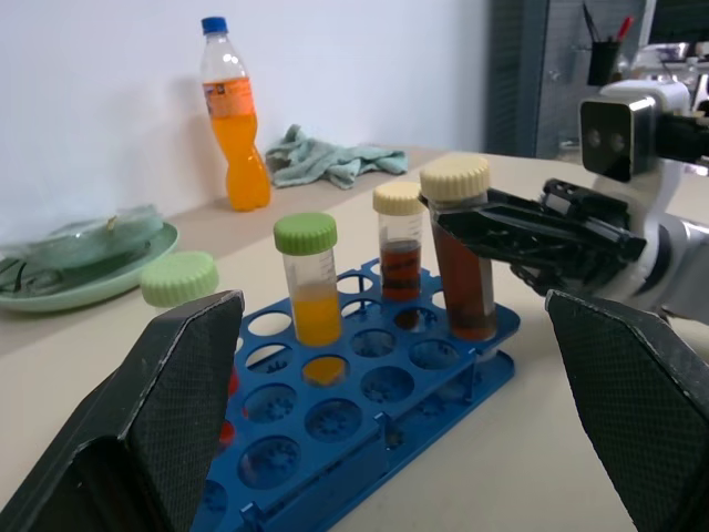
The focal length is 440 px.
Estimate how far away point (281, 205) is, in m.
0.642
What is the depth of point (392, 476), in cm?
22.5
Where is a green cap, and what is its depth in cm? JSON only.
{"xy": [308, 233], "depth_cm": 22.2}
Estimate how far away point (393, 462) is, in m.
0.228
